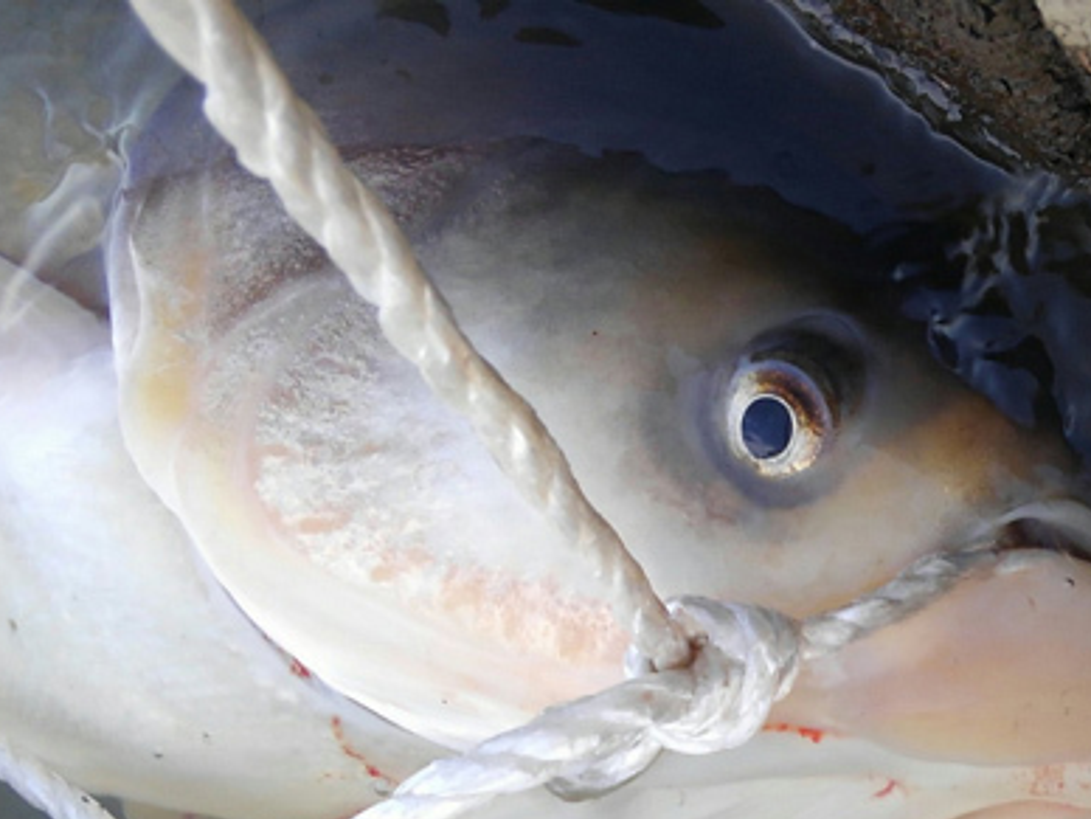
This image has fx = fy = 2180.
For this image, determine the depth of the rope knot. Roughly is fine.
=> 366 mm.
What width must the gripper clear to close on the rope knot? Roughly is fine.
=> 27 mm.
